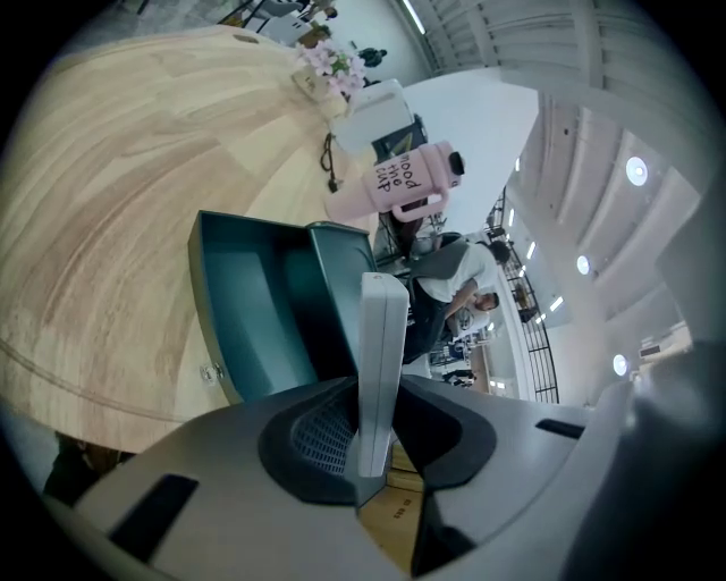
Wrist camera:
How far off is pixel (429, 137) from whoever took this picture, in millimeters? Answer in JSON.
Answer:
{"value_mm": 2313}
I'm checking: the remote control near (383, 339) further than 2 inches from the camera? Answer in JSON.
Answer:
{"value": true}
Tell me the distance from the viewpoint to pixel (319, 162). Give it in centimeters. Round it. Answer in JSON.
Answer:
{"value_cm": 35}
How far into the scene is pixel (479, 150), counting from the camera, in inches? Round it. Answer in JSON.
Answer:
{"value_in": 96}
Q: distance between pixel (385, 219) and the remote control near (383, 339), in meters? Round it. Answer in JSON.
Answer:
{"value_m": 1.26}
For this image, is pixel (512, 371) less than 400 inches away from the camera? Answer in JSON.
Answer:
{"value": true}
